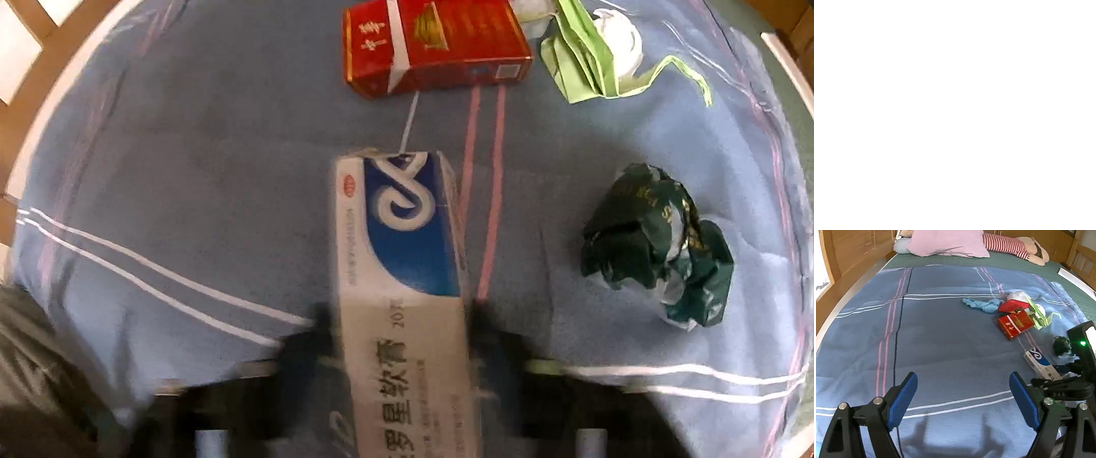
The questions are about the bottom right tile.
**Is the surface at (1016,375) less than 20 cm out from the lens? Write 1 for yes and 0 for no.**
1

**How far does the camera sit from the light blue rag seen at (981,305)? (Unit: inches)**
14 in

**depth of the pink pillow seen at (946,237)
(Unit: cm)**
62 cm

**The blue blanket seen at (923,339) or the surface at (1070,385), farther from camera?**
the blue blanket seen at (923,339)

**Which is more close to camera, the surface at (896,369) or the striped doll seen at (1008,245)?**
the surface at (896,369)

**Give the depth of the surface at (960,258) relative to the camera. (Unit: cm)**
64 cm

